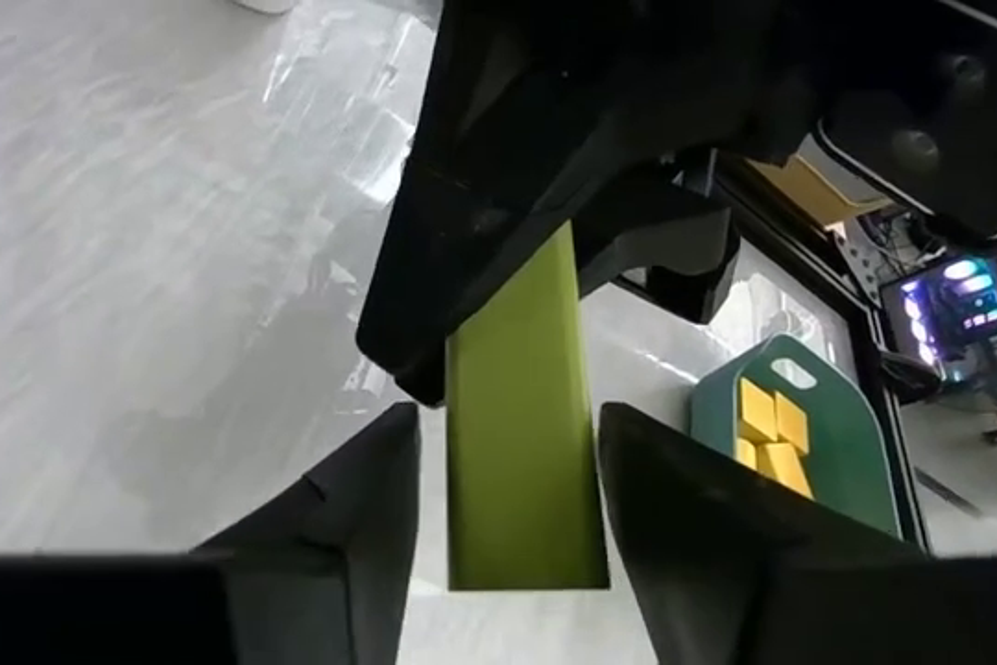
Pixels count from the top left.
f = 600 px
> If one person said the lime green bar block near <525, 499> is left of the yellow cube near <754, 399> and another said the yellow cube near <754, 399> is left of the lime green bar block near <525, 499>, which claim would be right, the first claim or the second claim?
the first claim
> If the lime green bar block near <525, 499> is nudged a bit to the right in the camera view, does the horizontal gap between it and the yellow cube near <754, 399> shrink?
yes
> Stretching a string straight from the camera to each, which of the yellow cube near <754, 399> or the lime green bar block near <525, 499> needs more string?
the yellow cube
